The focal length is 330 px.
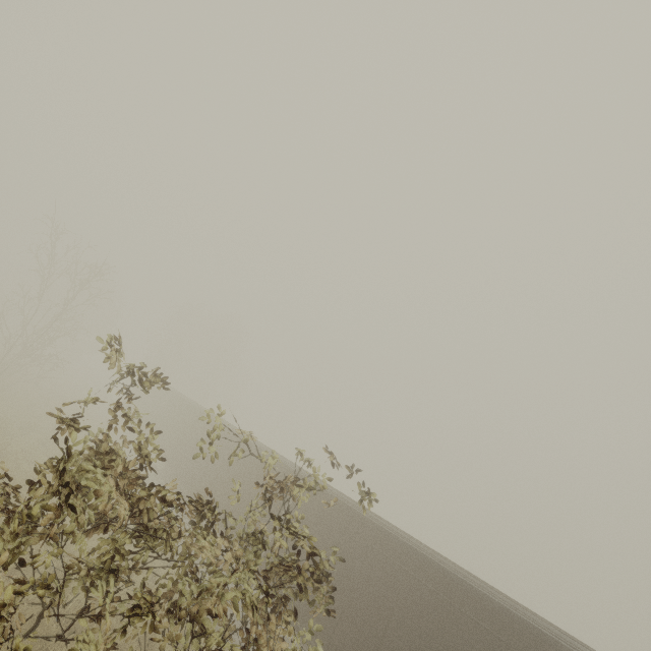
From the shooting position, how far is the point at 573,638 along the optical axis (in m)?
7.29

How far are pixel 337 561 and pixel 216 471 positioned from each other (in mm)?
8809

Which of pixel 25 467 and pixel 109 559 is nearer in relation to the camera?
pixel 109 559

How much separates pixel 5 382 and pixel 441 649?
27.1m

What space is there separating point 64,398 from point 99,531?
30.8 m

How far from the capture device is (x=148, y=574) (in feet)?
12.8

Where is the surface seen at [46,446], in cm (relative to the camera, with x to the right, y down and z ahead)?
(-1377, 594, 1605)

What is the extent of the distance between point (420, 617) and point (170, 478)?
1656cm

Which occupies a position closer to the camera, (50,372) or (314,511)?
(314,511)

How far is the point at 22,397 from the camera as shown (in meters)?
20.2

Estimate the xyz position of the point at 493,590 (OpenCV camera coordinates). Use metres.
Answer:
(4.41, 6.94, 8.52)

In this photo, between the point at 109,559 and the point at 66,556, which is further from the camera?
the point at 66,556

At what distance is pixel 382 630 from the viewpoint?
28.2 feet

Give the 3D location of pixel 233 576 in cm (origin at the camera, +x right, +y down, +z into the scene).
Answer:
(-97, 263, 342)

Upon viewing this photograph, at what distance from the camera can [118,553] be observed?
3684 mm

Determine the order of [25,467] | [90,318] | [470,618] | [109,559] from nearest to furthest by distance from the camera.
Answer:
[109,559], [470,618], [25,467], [90,318]

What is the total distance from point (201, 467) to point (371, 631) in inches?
474

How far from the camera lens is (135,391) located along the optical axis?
105 feet

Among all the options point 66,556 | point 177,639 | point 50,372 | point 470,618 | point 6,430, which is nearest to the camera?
point 177,639

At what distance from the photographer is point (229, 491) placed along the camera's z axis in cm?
1528
